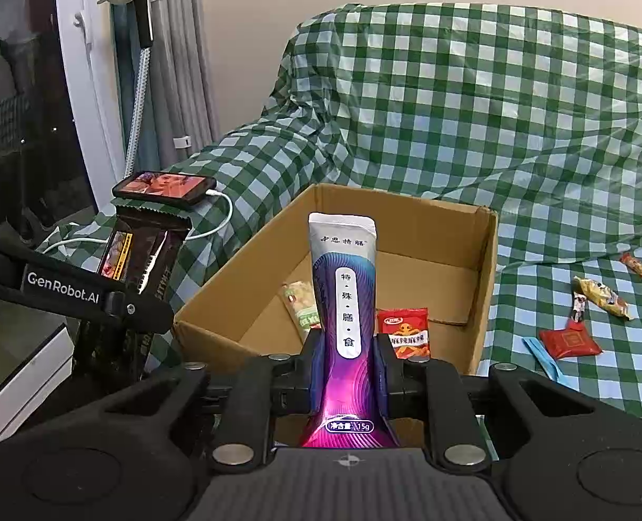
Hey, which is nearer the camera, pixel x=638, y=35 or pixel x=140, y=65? Pixel x=638, y=35
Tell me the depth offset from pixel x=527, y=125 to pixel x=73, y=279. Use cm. Approx. -53.8 cm
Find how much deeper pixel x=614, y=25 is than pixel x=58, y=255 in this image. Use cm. Approx. 13.2 cm
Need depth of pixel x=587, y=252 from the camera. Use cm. Approx. 58.3 cm
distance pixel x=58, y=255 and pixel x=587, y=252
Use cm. Approx. 81.3 cm
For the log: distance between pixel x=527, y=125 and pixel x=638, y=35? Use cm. Approx. 35.8 cm
